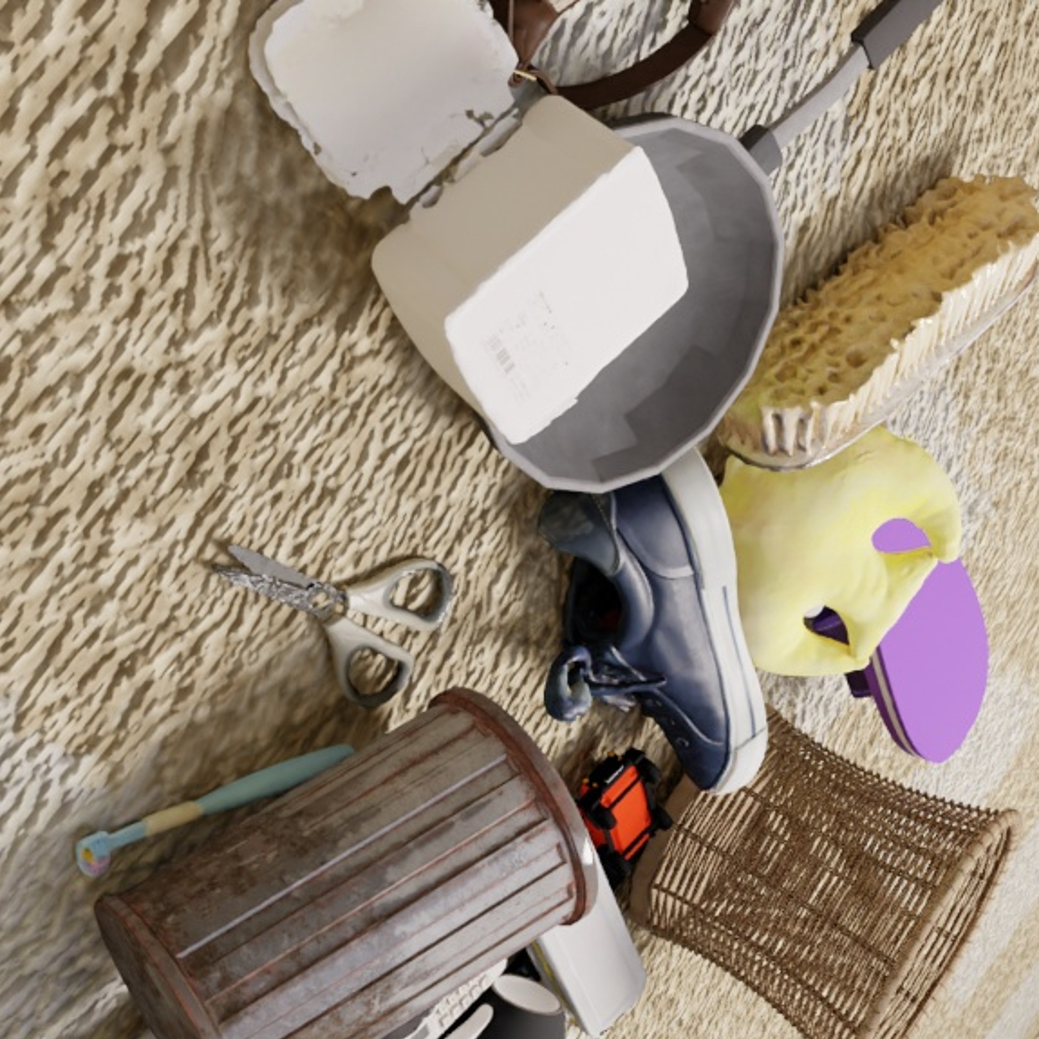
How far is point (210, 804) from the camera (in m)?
0.762
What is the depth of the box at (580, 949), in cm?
107.3
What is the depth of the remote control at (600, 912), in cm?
111.2
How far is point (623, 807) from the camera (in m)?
1.026
